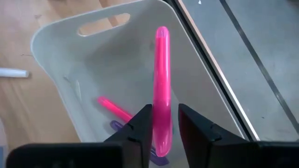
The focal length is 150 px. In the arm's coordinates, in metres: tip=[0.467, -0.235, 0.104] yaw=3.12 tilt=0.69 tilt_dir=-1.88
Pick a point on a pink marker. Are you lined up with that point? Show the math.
Pink marker: pixel (161, 88)
Where the gripper would land if lowered vertically: (167, 109)
Gap right in the picture ~ -0.005 m
Gap up in the picture ~ 0.014 m
Picture right, in the arm's axes = (cos(yaw), sin(yaw)) = (cos(3.12), sin(3.12)) = (-1.000, 0.022)
Picture up, in the arm's axes = (-sin(yaw), cos(yaw)) = (-0.022, -1.000)
Move = gap right * picture right + gap up * picture up = -0.005 * (-1.000, 0.022) + 0.014 * (-0.022, -1.000) = (0.005, -0.014) m
New position = tip + move = (0.467, -0.235) + (0.005, -0.014) = (0.472, -0.249) m
Distance to move = sqrt(0.005**2 + (-0.014)**2) = 0.015 m
Lined up (within 0.02 m)? 0.015 < 0.02, so yes
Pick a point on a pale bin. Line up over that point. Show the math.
Pale bin: pixel (93, 60)
Where the gripper would land if lowered vertically: (167, 109)
Gap right in the picture ~ -0.070 m
Gap up in the picture ~ 0.073 m
Picture right, in the arm's axes = (cos(yaw), sin(yaw)) = (cos(3.12), sin(3.12)) = (-1.000, 0.022)
Picture up, in the arm's axes = (-sin(yaw), cos(yaw)) = (-0.022, -1.000)
Move = gap right * picture right + gap up * picture up = -0.070 * (-1.000, 0.022) + 0.073 * (-0.022, -1.000) = (0.068, -0.075) m
New position = tip + move = (0.467, -0.235) + (0.068, -0.075) = (0.535, -0.310) m
Distance to move = sqrt(0.068**2 + (-0.075)**2) = 0.101 m
Lined up already (within 0.02 m)? 0.101 >= 0.02, so no
